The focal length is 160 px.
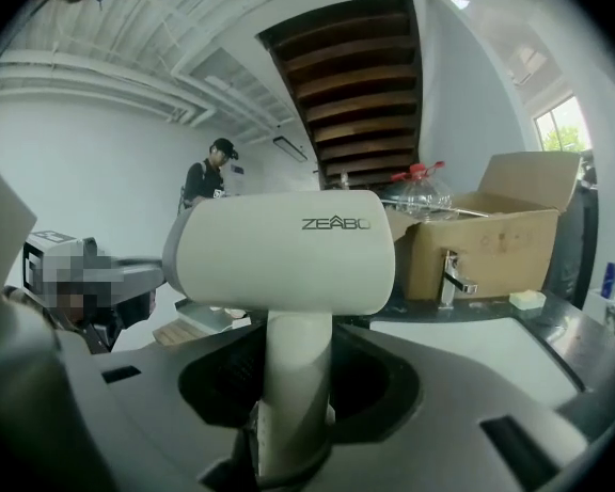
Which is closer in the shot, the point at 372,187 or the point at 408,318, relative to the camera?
the point at 408,318

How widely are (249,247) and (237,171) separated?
2.879 meters

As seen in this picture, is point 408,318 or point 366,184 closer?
point 408,318

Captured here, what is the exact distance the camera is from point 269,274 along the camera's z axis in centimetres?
7.4

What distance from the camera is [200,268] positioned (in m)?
0.076

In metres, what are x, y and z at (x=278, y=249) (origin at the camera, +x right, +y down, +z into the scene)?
(-0.013, 0.001, 0.073)

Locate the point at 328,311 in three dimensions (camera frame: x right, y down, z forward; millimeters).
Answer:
(11, 35, 82)

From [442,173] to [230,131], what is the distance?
2.936 metres

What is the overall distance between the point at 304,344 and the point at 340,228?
61mm

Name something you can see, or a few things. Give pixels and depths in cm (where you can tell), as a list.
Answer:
- white hair dryer (282,252): 7.3 cm
- cardboard box (482,238)

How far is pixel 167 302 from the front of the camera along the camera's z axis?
1309 mm

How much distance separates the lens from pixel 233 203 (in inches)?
3.41

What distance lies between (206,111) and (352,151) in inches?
73.78

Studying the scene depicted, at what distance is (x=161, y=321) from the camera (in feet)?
4.020

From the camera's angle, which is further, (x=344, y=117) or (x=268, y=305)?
(x=344, y=117)

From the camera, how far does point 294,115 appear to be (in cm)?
193.9

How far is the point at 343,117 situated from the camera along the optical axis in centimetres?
150.5

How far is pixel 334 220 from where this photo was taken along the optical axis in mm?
75
